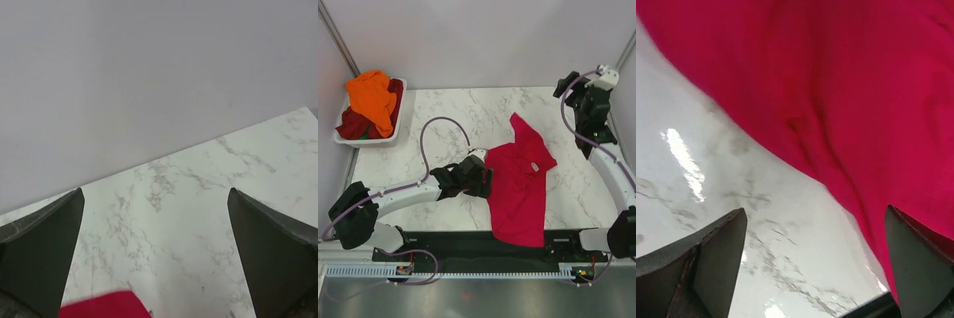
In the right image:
Looking at the image, is the pink cloth at pixel (x=909, y=112) situated on the gripper's left or right?
(1) right
(2) left
-> 1
What advance is still needed to bring the fingertips level with the pink cloth at pixel (x=909, y=112)?
(1) 0.094 metres
(2) 0.336 metres
(3) 0.050 metres
(4) 0.177 metres
-> 1
